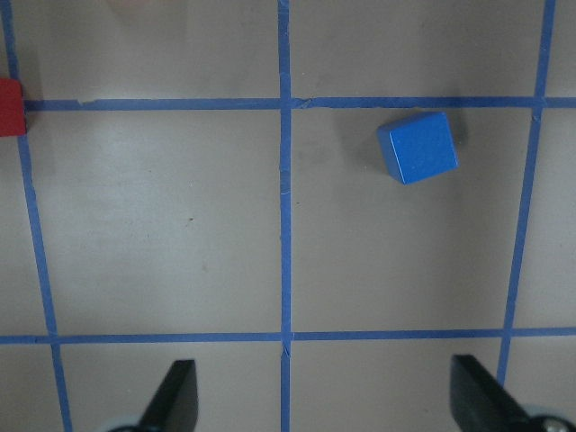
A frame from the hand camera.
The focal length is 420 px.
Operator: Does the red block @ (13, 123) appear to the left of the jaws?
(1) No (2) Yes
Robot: (2) Yes
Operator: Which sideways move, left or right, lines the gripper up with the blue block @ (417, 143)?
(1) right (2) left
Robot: (1) right
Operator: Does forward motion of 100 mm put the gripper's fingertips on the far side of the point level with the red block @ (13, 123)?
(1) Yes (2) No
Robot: (2) No
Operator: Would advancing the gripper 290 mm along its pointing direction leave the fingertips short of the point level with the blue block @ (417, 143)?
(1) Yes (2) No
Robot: (2) No
